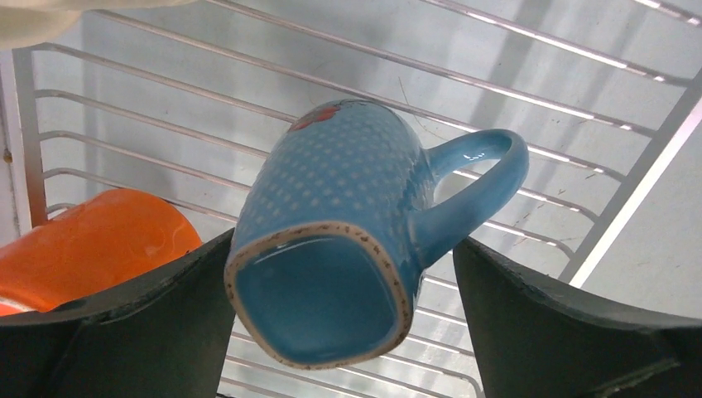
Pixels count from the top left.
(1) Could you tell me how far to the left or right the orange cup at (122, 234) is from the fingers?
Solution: Left 115 mm.
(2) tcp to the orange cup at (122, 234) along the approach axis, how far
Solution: Around 20 mm.
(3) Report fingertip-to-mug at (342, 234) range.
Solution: Around 59 mm.
